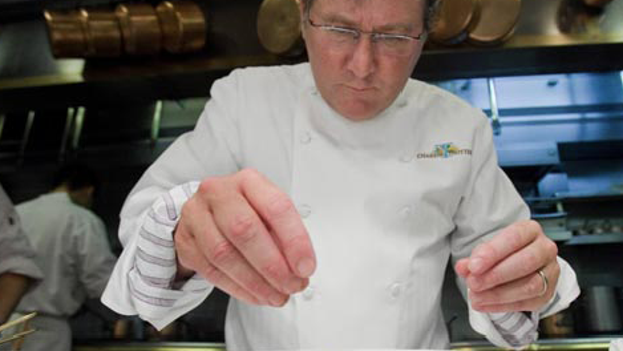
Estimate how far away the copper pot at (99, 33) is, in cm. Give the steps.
Edge pixels: (101, 10), (101, 58)
Physical size ≈ 24.7 cm
Apparent size = 58 - 10 = 48 px
Focal length ≈ 490 px
Distance from the camera = focal length · physical size / apparent size = 490 · 24.7 / 48 = 252.1 cm
